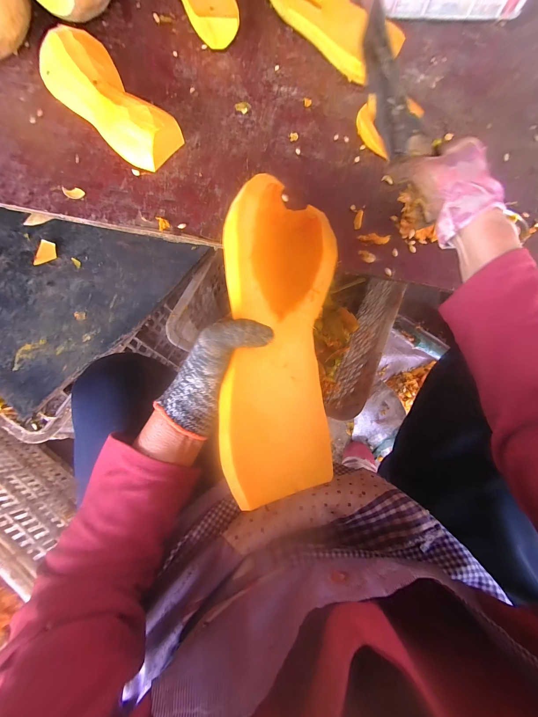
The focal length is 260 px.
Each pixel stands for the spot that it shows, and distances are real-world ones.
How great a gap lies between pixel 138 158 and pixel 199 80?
0.752ft

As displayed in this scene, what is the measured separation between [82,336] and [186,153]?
1.159 ft

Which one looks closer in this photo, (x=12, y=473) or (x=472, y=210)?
(x=472, y=210)

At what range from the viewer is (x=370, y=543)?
26.4 cm

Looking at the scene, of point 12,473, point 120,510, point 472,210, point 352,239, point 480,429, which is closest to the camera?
point 120,510

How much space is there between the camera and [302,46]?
0.520 metres

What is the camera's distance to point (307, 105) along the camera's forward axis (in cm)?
48.4

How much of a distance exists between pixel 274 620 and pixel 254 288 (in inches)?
10.13

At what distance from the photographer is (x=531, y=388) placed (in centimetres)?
22.6

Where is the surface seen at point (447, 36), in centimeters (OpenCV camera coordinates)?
(36.7, -66.2, 53.8)

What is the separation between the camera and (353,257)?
0.390 metres

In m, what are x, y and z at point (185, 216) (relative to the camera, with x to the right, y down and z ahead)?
(-0.130, -0.222, 0.409)

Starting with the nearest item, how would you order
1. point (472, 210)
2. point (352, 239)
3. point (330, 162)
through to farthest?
point (472, 210), point (352, 239), point (330, 162)

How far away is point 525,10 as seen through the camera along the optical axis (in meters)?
0.570

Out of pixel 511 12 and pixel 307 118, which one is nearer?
pixel 307 118

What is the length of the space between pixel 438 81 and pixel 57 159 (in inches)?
28.29

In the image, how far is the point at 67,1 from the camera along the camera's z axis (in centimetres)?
44.7

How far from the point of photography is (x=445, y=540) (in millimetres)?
255

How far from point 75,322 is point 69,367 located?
0.078m

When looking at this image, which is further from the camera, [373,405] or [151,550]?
[373,405]

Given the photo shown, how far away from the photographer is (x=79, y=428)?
0.922 ft

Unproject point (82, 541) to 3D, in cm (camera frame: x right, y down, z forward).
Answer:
(-15.3, 15.1, 21.5)

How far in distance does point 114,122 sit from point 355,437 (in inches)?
31.47
